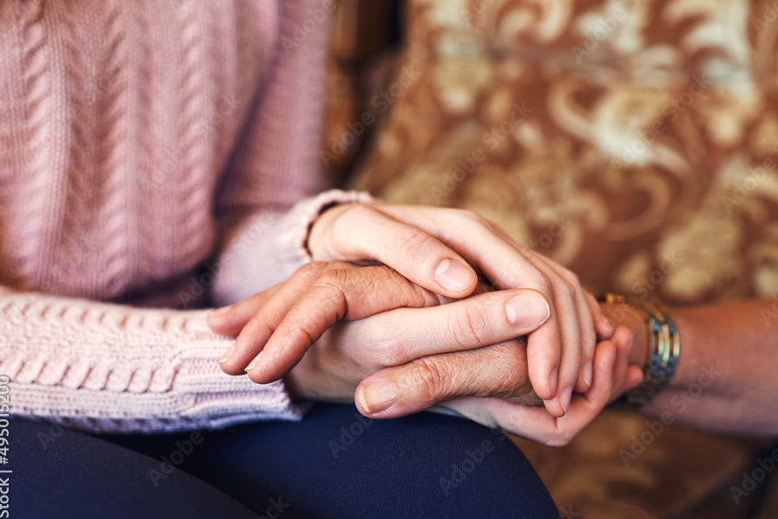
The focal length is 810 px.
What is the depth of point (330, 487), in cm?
40.2
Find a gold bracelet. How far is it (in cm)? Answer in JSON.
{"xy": [655, 354], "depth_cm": 48.1}
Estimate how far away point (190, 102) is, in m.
0.51
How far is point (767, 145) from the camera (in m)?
0.69
